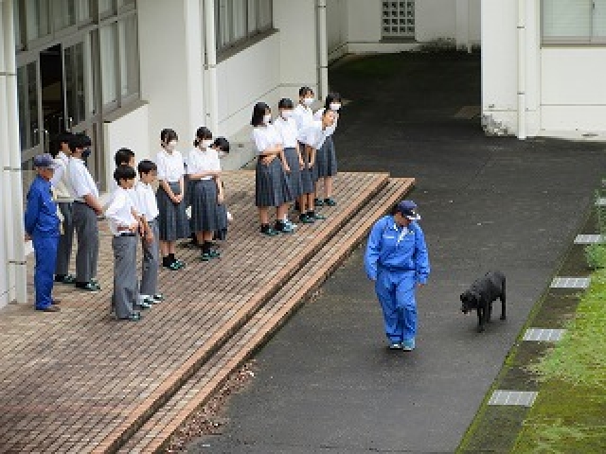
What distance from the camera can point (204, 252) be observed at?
20281mm

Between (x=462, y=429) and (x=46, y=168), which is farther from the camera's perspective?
(x=46, y=168)

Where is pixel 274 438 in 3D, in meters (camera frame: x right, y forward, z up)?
(-0.26, 15.08, -1.88)

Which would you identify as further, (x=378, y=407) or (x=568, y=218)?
(x=568, y=218)

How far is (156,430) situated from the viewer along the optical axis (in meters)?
15.0

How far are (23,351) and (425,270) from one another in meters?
4.12

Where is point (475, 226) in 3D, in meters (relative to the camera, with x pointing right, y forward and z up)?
(2.27, 22.36, 0.01)

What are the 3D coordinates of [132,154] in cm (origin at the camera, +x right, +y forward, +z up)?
(-182, 1811, 77)

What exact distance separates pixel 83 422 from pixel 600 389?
16.0 feet

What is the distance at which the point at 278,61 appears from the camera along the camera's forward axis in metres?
29.3

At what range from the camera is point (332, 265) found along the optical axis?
66.5 feet

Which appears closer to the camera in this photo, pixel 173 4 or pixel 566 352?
pixel 566 352

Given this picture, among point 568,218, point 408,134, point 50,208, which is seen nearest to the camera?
point 50,208

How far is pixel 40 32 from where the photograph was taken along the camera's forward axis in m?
21.0

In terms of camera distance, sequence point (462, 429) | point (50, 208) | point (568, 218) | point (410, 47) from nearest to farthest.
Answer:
point (462, 429)
point (50, 208)
point (568, 218)
point (410, 47)

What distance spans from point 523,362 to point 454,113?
13202mm

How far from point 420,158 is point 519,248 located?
18.8ft

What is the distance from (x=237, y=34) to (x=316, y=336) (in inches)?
410

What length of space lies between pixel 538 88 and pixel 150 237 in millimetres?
11111

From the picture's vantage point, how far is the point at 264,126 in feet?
68.2

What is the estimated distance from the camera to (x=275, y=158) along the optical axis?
21.0 metres

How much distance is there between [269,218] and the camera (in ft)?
72.5

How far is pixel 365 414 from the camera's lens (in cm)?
1561
